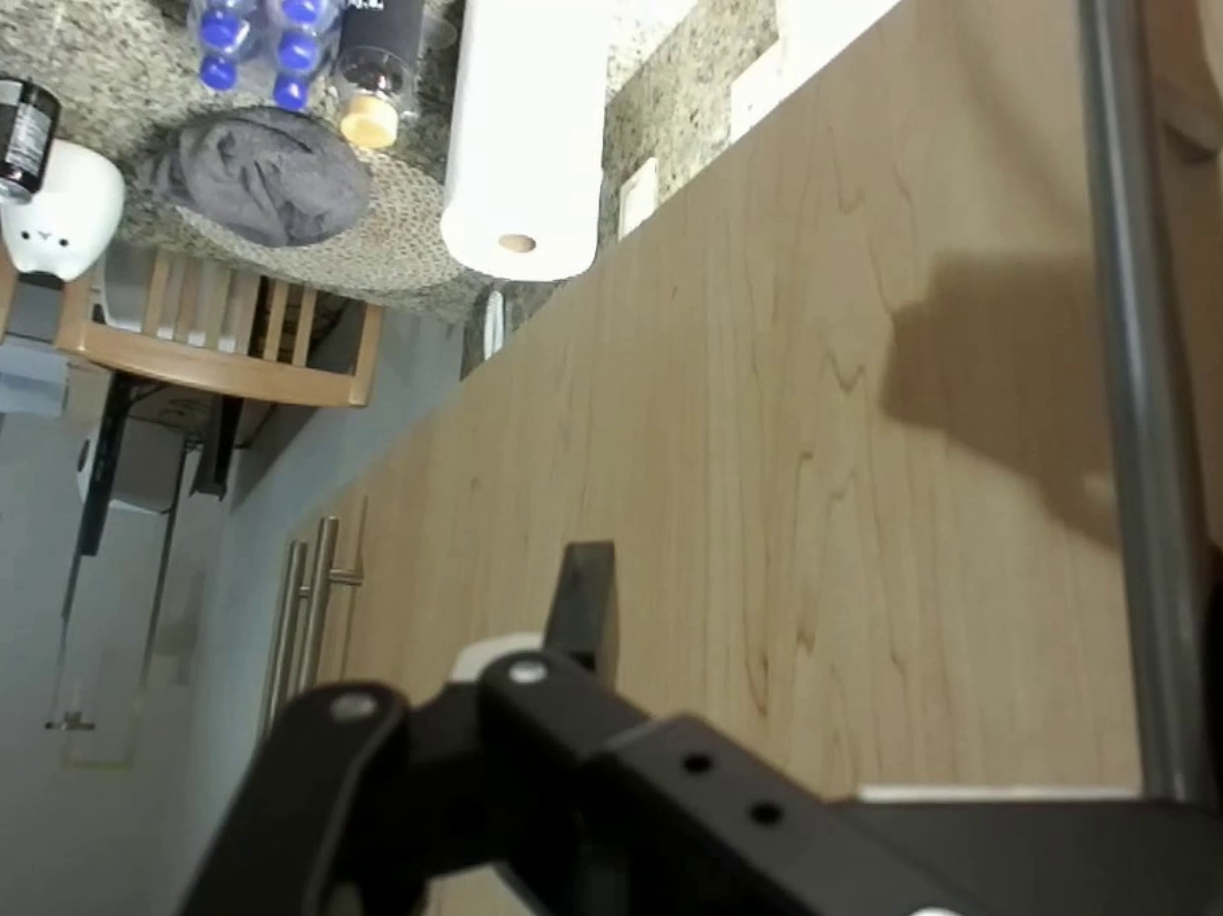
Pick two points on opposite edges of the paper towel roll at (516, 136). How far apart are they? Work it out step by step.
Physical span: about 15.4 cm
Opposite edges: (451, 132), (602, 143)
Apparent span = sqrt((602 - 451)^2 + (143 - 132)^2) = 151 px
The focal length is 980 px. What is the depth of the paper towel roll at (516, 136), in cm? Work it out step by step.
Distance from the camera = focal length * physical span / apparent span = 980 * 15.4 / 151 = 99.9 cm
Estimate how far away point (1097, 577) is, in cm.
17.9
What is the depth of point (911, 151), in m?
0.248
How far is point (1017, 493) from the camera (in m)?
0.198
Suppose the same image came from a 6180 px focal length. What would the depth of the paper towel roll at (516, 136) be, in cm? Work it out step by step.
Distance from the camera = focal length * physical span / apparent span = 6180 * 15.4 / 151 = 630.3 cm
